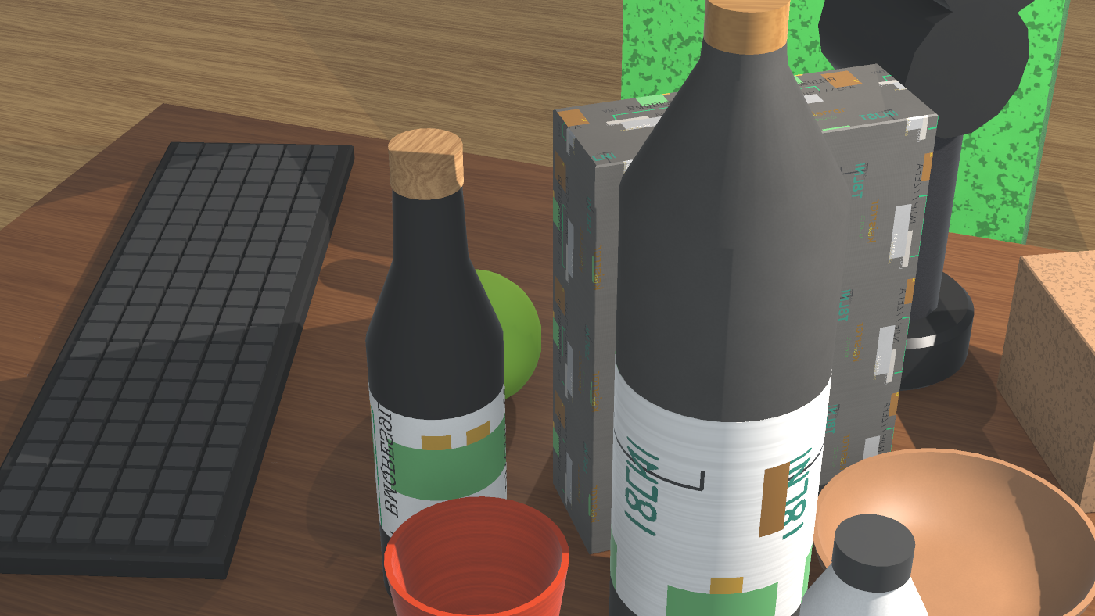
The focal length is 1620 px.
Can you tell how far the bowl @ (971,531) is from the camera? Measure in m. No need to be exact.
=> 0.79
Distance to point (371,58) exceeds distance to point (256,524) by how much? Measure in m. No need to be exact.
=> 2.51
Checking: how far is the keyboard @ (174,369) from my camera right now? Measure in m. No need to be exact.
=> 0.89
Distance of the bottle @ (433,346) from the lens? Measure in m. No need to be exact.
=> 0.68
